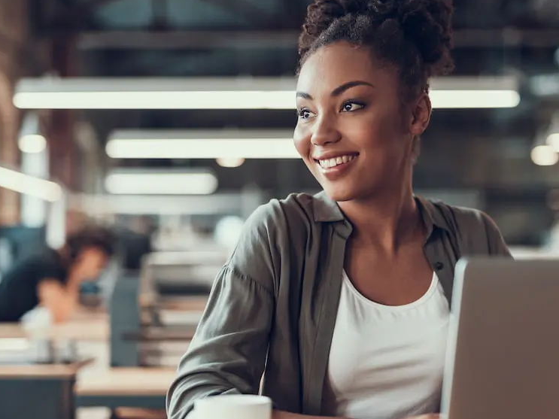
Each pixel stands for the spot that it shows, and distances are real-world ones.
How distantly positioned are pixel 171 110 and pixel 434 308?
1452 cm

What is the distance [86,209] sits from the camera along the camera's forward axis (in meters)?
14.5

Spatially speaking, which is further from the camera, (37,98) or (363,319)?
(37,98)

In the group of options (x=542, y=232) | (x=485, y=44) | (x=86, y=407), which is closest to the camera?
(x=86, y=407)

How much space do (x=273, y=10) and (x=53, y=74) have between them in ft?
13.9

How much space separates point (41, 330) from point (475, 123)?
1225 cm

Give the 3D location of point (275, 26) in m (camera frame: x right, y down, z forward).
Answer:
(-0.04, -1.88, 9.27)

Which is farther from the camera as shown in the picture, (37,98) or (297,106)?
(37,98)

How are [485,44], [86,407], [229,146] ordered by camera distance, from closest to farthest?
[86,407] → [229,146] → [485,44]

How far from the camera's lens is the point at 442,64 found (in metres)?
1.59

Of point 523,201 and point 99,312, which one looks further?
point 523,201

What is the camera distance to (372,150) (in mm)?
1431

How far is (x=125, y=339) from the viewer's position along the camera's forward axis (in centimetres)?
328

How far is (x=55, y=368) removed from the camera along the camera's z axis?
9.05 feet

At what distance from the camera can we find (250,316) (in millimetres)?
1395

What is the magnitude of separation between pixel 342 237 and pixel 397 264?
11cm

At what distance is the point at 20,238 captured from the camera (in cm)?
611

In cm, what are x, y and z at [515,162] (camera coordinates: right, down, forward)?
(396, -78, 1487)

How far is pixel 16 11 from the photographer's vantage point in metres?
11.2

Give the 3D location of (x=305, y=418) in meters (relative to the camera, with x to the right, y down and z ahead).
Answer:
(0.04, 0.30, 1.29)

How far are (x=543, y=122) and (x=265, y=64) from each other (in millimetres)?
4675

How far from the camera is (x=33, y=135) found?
989 cm

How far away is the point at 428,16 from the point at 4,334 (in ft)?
10.1
